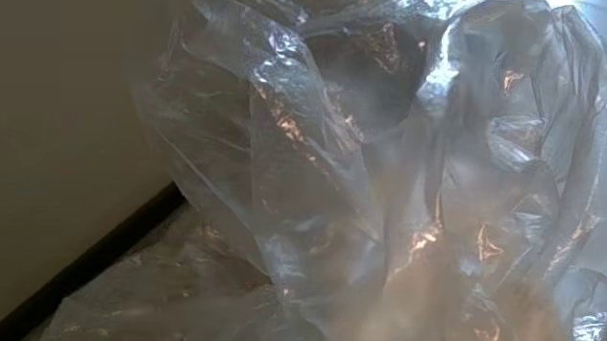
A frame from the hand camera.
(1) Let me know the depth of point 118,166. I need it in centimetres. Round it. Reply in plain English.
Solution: 98 cm from the camera.
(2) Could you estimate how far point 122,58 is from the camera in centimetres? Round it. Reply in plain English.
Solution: I'd say 92 cm.
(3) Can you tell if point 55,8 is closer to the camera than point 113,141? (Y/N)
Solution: Y
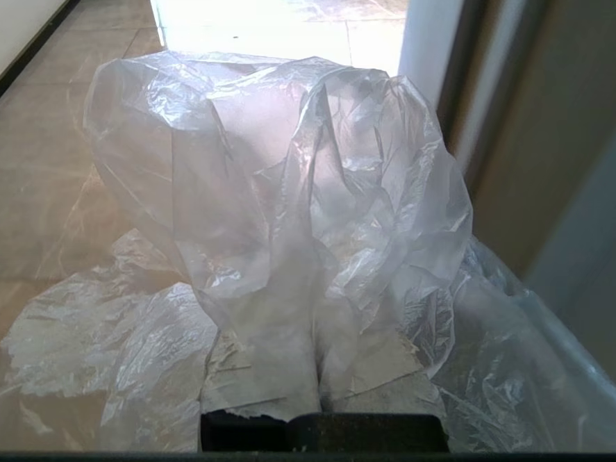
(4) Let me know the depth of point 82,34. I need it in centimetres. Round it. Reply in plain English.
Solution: 171 cm from the camera.
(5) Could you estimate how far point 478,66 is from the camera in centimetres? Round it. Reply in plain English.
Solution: I'd say 34 cm.
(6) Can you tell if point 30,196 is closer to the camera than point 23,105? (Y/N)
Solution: Y
